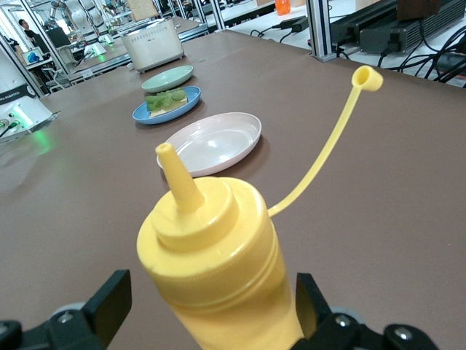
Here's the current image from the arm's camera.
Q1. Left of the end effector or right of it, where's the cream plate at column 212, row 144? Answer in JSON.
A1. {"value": "left"}

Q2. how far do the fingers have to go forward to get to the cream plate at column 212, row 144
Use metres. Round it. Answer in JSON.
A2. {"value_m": 0.38}

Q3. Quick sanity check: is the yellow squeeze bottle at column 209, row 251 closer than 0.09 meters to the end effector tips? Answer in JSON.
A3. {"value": true}

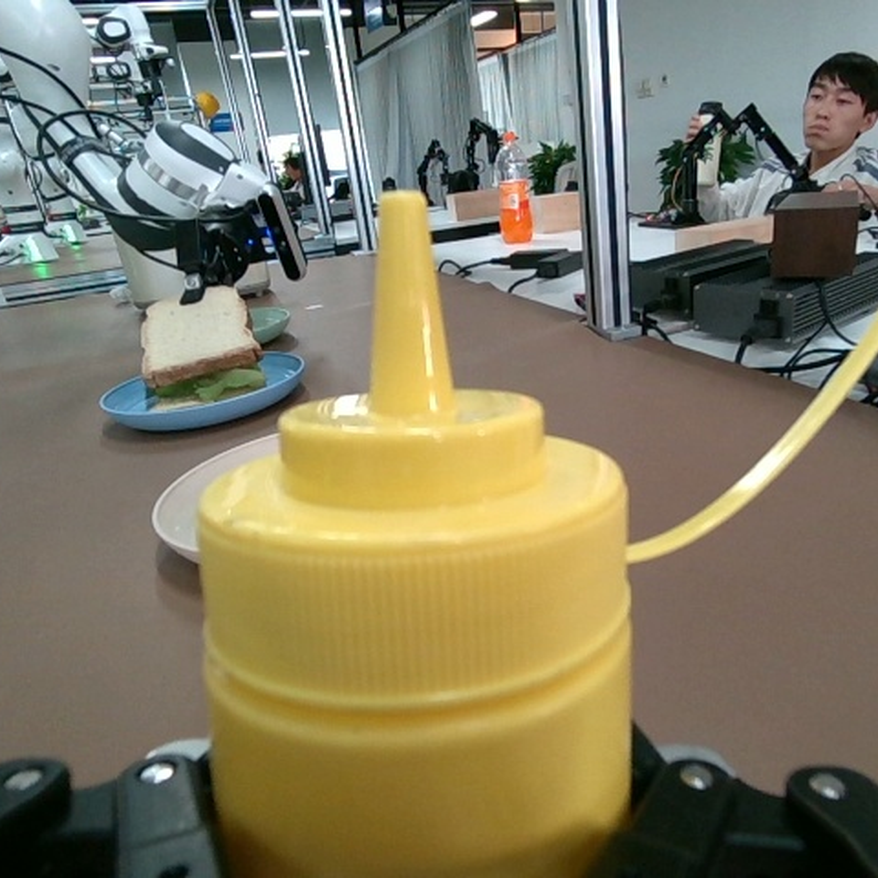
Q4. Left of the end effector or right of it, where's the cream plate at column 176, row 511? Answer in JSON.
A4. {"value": "left"}

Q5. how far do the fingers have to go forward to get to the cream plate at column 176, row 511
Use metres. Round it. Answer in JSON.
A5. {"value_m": 0.29}

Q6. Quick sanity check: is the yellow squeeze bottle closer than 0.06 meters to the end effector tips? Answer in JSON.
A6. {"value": false}

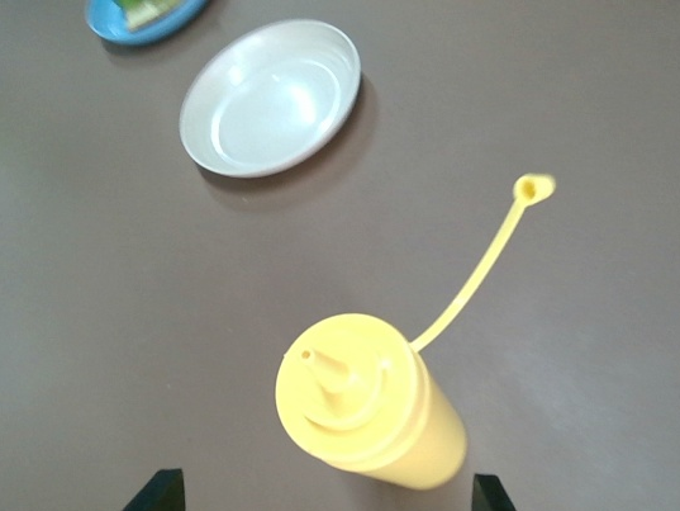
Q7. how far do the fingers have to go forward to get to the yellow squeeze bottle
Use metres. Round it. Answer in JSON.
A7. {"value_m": 0.02}

